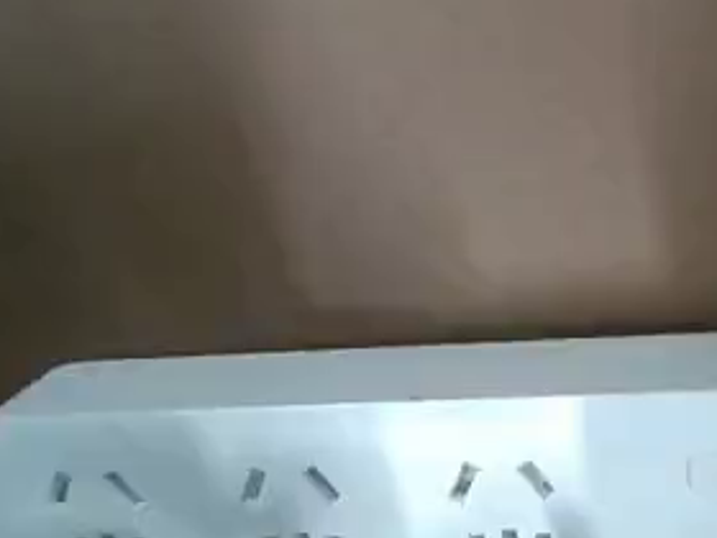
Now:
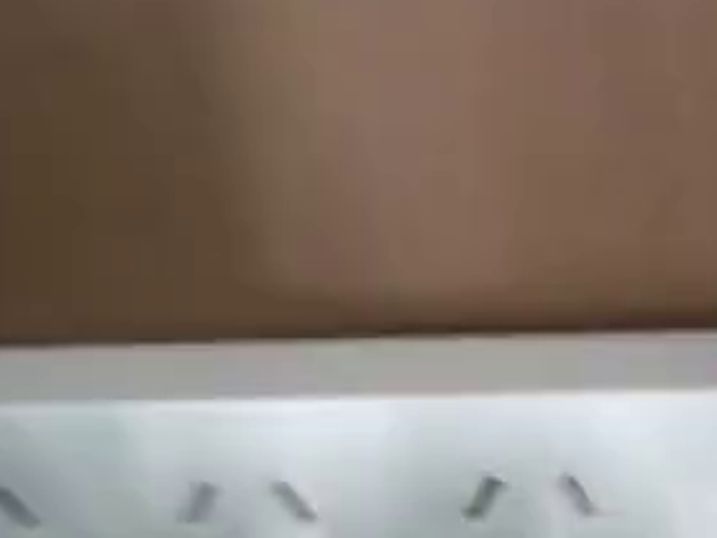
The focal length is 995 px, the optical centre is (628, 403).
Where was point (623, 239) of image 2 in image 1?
[585, 262]
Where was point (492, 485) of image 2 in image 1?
[472, 470]
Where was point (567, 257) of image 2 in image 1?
[540, 278]
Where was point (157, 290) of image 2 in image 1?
[223, 313]
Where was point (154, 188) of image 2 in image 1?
[215, 234]
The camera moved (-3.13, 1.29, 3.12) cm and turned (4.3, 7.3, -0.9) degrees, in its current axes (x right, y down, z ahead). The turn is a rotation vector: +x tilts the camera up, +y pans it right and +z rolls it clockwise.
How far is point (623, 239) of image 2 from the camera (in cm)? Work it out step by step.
Same point in image 1: (585, 262)
Lens distortion: small
With the camera's turn undone = (585, 262) rotated by (-4.3, -7.3, 0.9) degrees = (459, 335)
Disparity in x = 459 − 623 = -164 px
Pixels from centre = 459 − 628 = -169 px
Depth = (focal length × move right − pixels from centre × move ahead) ÷ disparity = (995 × (-3.13) − (-169) × 3.12) ÷ (-164) = (-3114.35 − (-527.28)) ÷ (-164) = -2587.07 ÷ (-164) = 15.8 cm
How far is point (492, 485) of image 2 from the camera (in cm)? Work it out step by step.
Same point in image 1: (472, 470)
Lens distortion: small
With the camera's turn undone = (472, 470) rotated by (-4.3, -7.3, 0.9) degrees = (335, 545)
Disparity in x = 335 − 492 = -157 px
Pixels from centre = 335 − 628 = -293 px
Depth = (focal length × move right − pixels from centre × move ahead) ÷ disparity = (995 × (-3.13) − (-293) × 3.12) ÷ (-157) = (-3114.35 − (-914.16)) ÷ (-157) = -2200.19 ÷ (-157) = 14.0 cm
